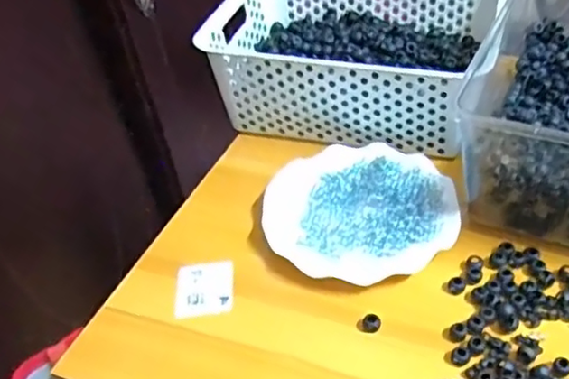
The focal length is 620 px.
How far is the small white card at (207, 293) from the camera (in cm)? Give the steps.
Edge pixels: (175, 289), (233, 289)
True size: about 5.3 cm
Size in pixels = 233 - 175 = 58 px
Distance = focal length * true size / size in pixels = 620 * 5.3 / 58 = 56.7 cm
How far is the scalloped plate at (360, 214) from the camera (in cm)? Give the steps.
Edge pixels: (260, 216), (460, 216)
True size: about 19.6 cm
Size in pixels = 460 - 260 = 200 px
Distance = focal length * true size / size in pixels = 620 * 19.6 / 200 = 60.8 cm
